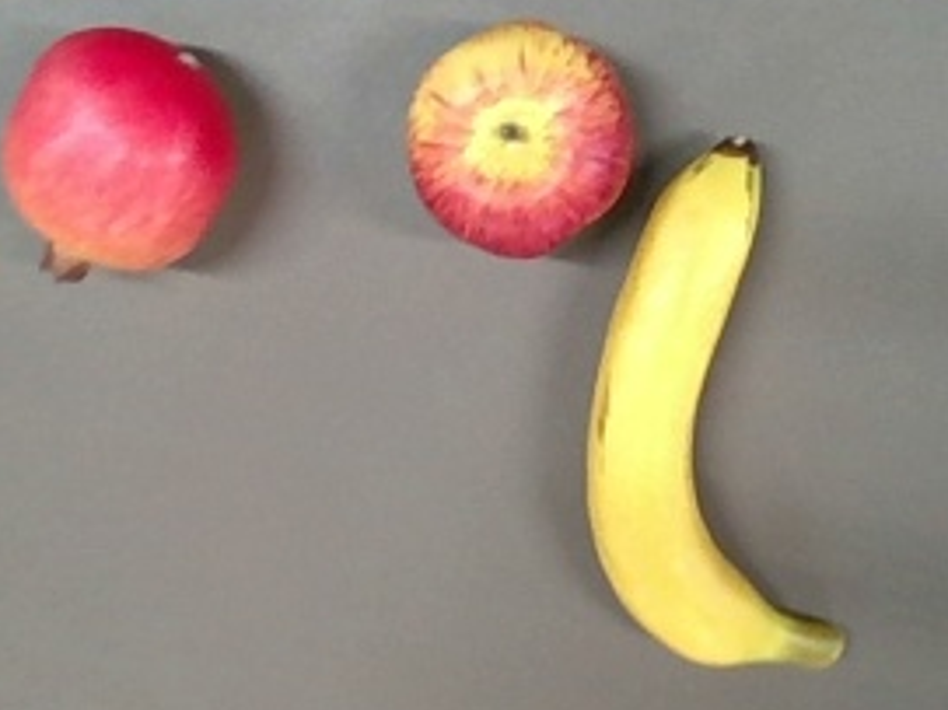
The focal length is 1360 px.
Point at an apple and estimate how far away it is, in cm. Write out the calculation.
Position in the image: (519, 120)
Opposite edges: (423, 202), (615, 74)
Size in pixels = √((615 − 423)² + (202 − 74)²) = 231 px
Physical size ≈ 7.1 cm
Distance = focal length × physical size / size in pixels = 1360 × 7.1 / 231 = 41.8 cm
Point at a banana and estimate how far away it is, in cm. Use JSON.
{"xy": [680, 589], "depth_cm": 47.6}
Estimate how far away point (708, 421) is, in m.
0.495
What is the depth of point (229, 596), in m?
0.537
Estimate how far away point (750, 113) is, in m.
0.465
